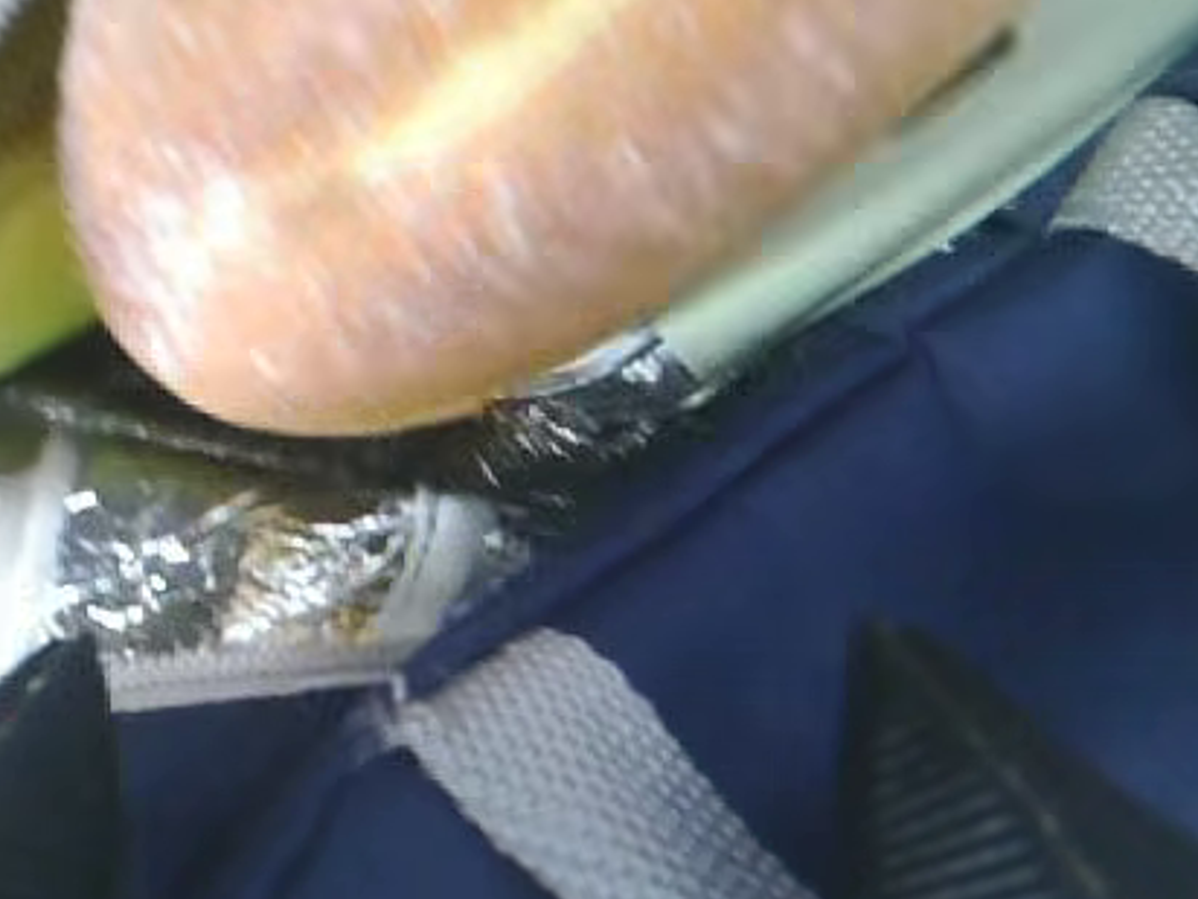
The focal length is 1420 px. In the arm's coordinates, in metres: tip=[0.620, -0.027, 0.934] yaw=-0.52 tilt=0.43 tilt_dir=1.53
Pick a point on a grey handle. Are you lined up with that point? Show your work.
Grey handle: pixel (626, 871)
Spot straight below the gripper: (475, 734)
Error right in the image ≈ 0.013 m
Error up in the image ≈ -0.007 m
Image right, in the arm's axes = (cos(yaw), sin(yaw)) = (cos(-0.52), sin(-0.52)) = (0.868, -0.497)
Image up, in the arm's axes = (-sin(yaw), cos(yaw)) = (0.497, 0.868)
Move = error right * image right + error up * image up = 0.013 * (0.868, -0.497) + (-0.007) * (0.497, 0.868) = (0.008, -0.013) m
New position = tip + move = (0.620, -0.027) + (0.008, -0.013) = (0.628, -0.040) m
Length of the move = sqrt(0.008^2 + (-0.013)^2) = 0.015 m
Lined up (within 0.02 m)? 0.015 < 0.02, so yes
